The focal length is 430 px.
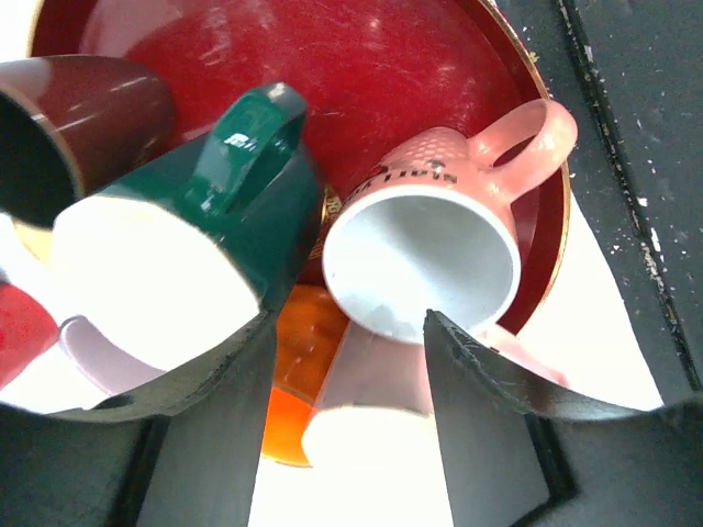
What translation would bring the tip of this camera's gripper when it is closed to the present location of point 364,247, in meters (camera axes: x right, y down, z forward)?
(0.005, -0.025, 0.007)

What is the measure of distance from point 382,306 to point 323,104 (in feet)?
0.365

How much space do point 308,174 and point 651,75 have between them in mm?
146

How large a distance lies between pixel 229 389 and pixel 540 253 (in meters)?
0.180

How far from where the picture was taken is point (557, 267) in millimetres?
210

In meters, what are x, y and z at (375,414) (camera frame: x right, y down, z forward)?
(0.008, 0.056, 0.164)

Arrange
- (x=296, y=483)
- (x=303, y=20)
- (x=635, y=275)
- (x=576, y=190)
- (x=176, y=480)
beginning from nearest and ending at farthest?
(x=176, y=480) < (x=303, y=20) < (x=576, y=190) < (x=635, y=275) < (x=296, y=483)

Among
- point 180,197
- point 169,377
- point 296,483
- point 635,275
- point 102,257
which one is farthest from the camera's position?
point 296,483

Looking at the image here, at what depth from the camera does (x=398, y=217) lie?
0.154 m

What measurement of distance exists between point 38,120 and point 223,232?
0.292 feet

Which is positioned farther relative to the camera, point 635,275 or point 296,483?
point 296,483

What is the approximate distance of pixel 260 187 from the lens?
0.148m

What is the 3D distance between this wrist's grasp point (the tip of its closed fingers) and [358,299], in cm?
1.4

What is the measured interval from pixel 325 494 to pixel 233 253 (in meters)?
0.450

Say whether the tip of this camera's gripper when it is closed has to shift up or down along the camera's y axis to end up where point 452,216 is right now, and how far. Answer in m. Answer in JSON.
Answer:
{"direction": "up", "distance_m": 0.035}

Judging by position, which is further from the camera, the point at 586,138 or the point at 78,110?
the point at 586,138

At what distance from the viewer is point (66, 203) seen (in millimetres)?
198

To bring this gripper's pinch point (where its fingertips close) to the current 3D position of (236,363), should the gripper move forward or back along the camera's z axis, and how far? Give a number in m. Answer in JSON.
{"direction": "back", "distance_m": 0.051}

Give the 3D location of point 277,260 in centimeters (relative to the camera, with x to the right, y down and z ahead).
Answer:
(-2.8, -0.2, 15.5)

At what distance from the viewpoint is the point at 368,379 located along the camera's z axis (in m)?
0.175

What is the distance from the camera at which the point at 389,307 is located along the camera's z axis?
164mm

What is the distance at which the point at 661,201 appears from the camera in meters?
0.202

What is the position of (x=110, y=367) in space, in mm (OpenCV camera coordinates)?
(-160, 66, 279)

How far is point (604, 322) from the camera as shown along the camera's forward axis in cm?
25.6

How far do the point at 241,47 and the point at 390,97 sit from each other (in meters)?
0.077

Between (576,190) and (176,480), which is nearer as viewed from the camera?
(176,480)

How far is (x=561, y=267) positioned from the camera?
0.789ft
